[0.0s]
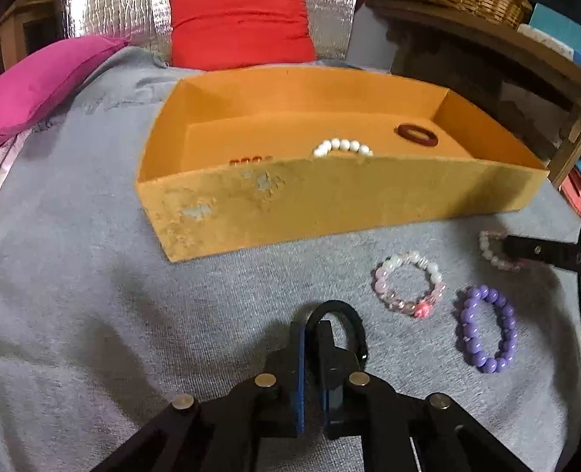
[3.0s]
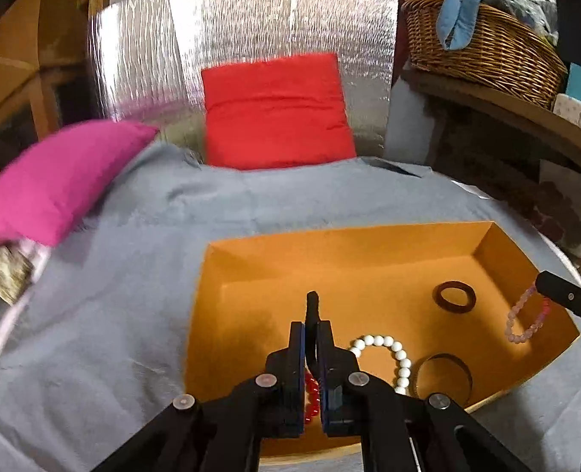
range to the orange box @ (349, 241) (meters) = 0.276
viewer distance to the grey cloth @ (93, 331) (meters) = 0.239
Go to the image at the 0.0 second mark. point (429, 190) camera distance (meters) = 0.157
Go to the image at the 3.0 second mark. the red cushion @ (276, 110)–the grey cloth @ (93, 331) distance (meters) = 0.644
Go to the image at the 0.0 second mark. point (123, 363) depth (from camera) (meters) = 0.112
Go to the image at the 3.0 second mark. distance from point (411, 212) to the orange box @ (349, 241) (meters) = 0.192
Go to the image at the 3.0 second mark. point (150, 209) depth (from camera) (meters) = 0.404
